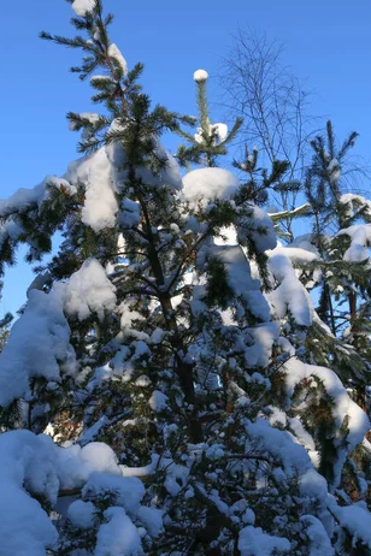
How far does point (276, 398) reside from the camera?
13.1 ft

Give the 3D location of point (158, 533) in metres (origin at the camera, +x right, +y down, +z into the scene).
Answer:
(-0.14, 1.28, 2.69)

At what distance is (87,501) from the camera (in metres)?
2.49

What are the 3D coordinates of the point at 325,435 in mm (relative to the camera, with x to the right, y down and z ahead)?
(1055, 1181, 4035)

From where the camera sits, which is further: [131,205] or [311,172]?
[311,172]

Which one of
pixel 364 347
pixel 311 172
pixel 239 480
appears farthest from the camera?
pixel 311 172

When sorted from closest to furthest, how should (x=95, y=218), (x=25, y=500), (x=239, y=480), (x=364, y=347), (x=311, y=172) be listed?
1. (x=25, y=500)
2. (x=95, y=218)
3. (x=239, y=480)
4. (x=364, y=347)
5. (x=311, y=172)

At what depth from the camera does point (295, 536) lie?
3109 mm

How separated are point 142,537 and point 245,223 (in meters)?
1.96

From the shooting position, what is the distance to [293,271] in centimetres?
497

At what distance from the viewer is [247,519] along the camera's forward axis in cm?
300

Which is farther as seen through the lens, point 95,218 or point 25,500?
point 95,218

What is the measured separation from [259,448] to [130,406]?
1034mm

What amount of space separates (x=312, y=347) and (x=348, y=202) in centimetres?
424

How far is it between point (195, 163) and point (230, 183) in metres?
1.02

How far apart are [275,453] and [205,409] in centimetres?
101

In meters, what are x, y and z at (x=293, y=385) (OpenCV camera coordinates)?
(0.79, 0.79, 3.94)

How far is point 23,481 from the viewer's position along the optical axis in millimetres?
2297

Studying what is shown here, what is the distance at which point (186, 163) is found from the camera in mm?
4473

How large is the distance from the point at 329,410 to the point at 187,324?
72.6 inches

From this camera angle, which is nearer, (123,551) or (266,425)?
(123,551)

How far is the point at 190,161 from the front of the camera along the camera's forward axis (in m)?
4.44

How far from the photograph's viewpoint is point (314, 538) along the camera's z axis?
2865mm
